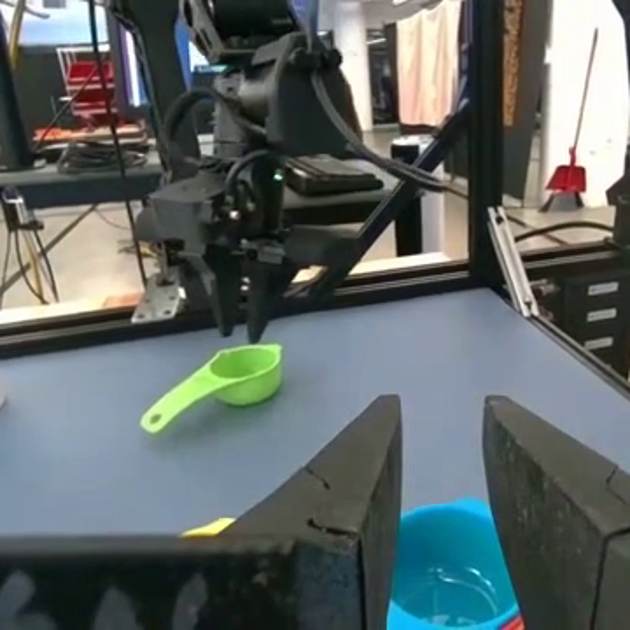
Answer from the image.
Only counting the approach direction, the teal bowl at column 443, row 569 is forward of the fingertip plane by 12.4 centimeters.
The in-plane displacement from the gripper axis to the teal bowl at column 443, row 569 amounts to 1.5 centimeters right and 15.5 centimeters down.
